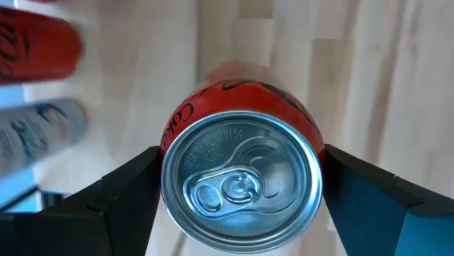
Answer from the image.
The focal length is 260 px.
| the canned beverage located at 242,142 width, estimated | 6.0 centimeters |
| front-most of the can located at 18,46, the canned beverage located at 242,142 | the canned beverage |
